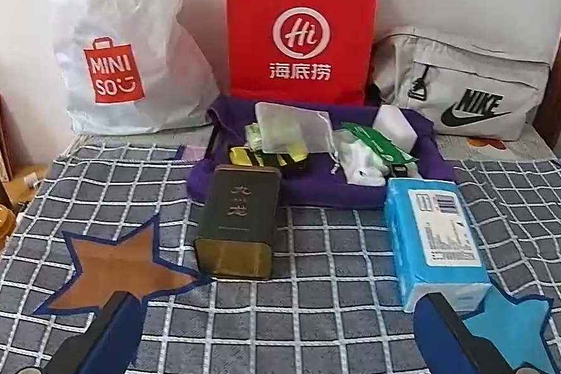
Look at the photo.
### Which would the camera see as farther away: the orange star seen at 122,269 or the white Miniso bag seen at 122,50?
the white Miniso bag

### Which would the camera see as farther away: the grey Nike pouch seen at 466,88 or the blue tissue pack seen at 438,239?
the grey Nike pouch

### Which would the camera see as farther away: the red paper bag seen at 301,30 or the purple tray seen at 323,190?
the red paper bag

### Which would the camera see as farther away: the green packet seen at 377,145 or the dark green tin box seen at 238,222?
the green packet

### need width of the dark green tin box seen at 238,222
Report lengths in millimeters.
roughly 81 mm

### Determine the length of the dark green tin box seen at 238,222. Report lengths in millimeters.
roughly 132 mm

